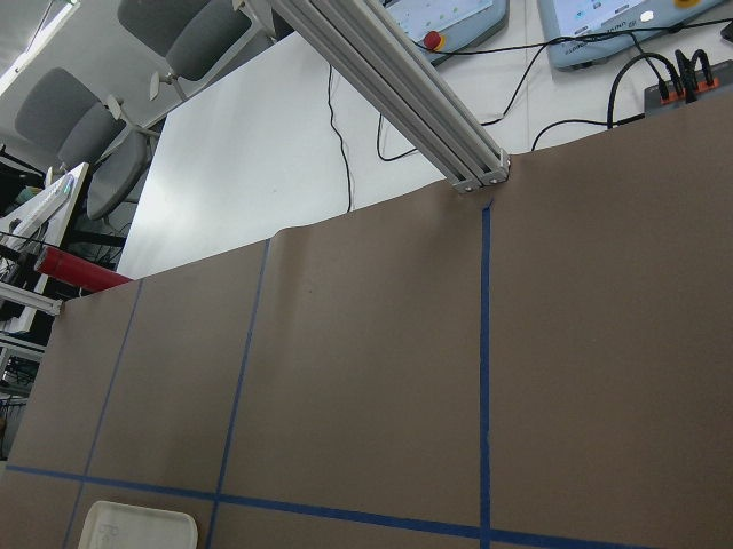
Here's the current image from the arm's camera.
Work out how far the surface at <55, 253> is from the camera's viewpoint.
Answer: ~47.9 inches
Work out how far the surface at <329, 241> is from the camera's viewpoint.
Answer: ~30.4 inches
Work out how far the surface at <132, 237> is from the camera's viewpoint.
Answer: ~58.8 inches
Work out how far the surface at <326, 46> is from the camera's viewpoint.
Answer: ~17.7 inches
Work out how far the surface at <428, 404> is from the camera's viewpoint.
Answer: ~22.3 inches
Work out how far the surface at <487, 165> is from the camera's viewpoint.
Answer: ~23.2 inches
